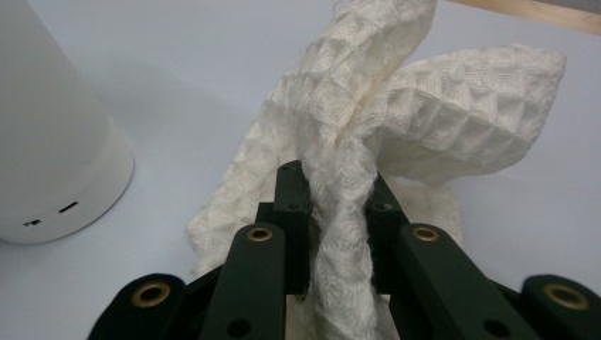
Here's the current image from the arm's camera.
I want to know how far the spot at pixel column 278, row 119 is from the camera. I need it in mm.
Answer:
116 mm.
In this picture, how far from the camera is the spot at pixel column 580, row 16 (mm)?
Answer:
320 mm.
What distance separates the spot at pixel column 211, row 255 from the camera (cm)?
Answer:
9.5 cm.
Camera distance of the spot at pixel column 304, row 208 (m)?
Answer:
0.078 m.
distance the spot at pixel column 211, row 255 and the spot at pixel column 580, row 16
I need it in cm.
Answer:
43.3 cm.
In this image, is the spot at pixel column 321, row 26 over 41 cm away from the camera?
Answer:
Nope.
